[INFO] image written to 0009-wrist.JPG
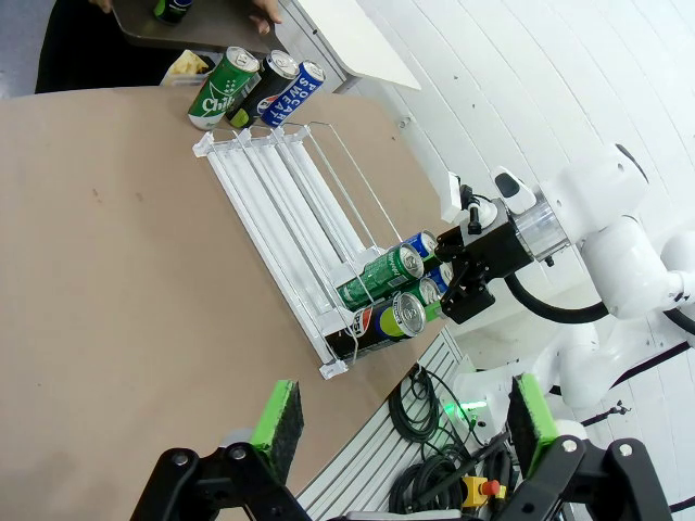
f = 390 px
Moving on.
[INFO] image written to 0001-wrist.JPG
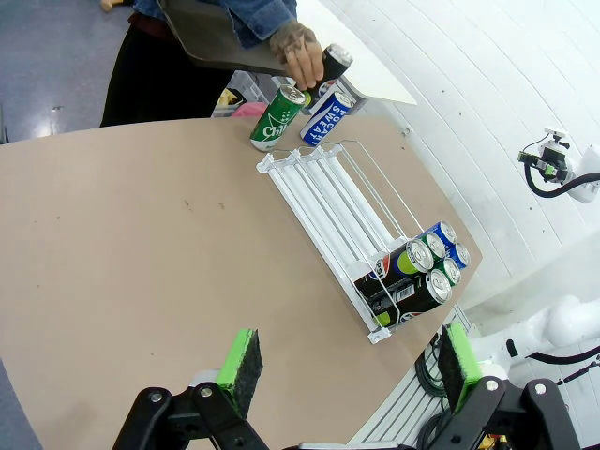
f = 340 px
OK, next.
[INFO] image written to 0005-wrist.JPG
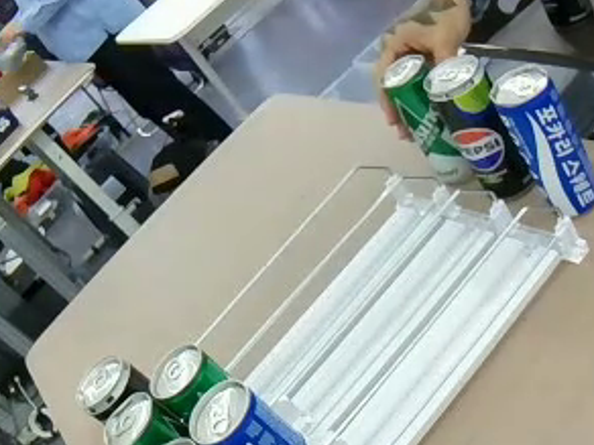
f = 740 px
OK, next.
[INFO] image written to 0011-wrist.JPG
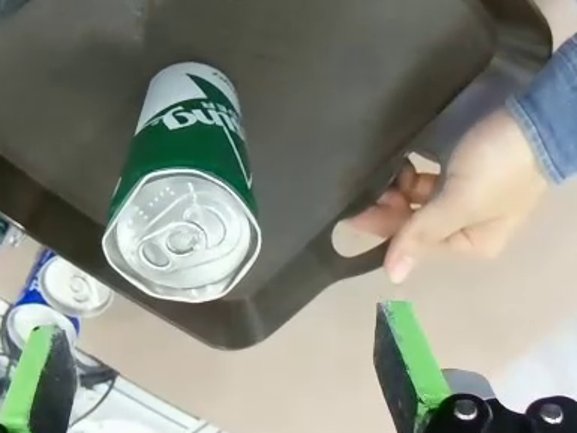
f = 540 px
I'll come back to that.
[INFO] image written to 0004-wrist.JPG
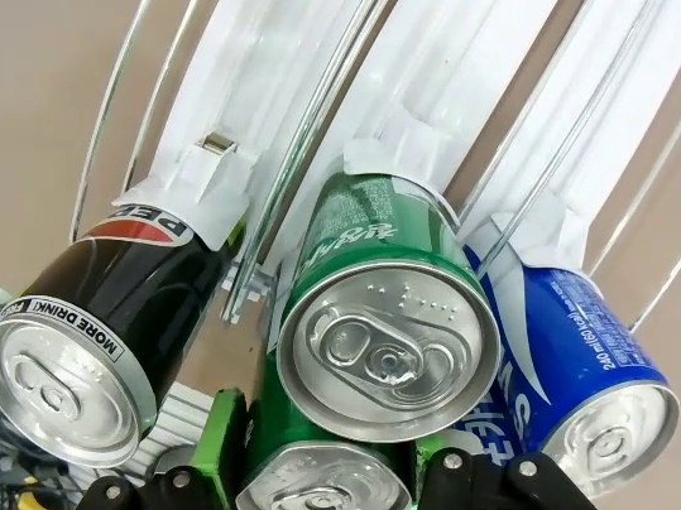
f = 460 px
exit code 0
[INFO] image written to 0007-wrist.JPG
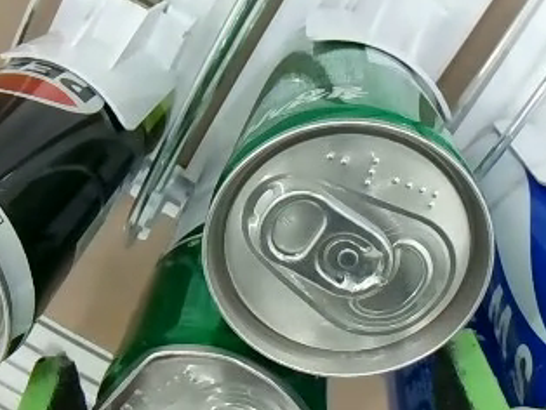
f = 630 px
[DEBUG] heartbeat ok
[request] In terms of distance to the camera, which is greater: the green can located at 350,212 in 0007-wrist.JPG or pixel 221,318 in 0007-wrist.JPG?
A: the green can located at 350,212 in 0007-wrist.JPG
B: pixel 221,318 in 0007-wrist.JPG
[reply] B
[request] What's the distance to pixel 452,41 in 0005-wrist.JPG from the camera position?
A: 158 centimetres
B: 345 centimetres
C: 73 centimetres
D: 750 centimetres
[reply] C
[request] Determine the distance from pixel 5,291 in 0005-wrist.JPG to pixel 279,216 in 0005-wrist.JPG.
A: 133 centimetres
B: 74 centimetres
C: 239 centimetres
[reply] C
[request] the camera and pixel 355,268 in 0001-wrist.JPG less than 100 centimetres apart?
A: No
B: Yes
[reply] B
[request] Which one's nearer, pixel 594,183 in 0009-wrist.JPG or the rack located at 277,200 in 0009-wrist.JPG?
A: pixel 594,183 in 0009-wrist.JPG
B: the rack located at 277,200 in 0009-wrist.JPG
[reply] A
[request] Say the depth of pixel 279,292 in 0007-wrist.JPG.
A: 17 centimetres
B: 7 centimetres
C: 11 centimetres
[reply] C
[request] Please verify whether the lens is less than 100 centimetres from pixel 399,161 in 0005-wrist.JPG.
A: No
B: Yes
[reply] B
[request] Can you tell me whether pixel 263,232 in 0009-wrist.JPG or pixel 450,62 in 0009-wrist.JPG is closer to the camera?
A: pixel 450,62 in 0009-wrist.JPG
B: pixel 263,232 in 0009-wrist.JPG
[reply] B
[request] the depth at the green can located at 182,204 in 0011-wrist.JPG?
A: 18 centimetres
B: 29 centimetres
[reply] A
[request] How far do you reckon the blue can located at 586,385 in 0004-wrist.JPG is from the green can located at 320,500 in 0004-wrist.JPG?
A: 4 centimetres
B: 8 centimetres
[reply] B
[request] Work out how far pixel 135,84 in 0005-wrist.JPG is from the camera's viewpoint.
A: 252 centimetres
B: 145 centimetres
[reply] A
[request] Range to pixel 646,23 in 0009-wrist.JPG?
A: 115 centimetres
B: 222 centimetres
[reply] A
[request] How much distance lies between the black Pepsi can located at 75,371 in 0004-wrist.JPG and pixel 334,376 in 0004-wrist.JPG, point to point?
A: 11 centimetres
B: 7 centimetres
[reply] B
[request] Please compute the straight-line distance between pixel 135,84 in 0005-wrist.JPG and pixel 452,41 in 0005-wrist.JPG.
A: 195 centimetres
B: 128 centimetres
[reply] A
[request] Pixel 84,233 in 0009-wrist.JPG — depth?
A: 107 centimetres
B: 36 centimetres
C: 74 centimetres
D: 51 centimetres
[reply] B
